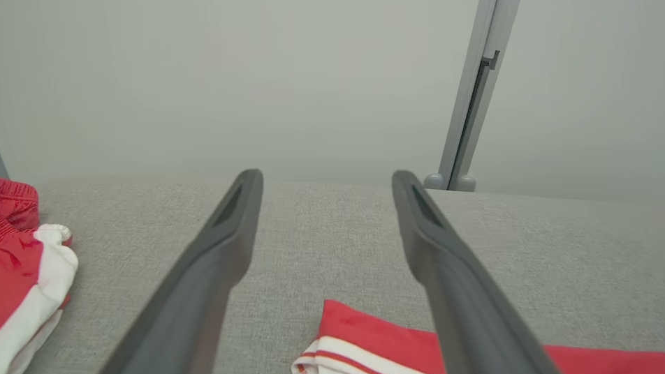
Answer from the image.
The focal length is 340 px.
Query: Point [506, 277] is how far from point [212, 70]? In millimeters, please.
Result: 575
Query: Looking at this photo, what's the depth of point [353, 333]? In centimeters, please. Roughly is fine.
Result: 23
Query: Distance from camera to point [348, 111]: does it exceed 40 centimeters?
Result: yes
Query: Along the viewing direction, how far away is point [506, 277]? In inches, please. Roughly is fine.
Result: 12
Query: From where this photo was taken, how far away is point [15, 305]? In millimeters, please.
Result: 216
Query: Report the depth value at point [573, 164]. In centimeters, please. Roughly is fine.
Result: 71
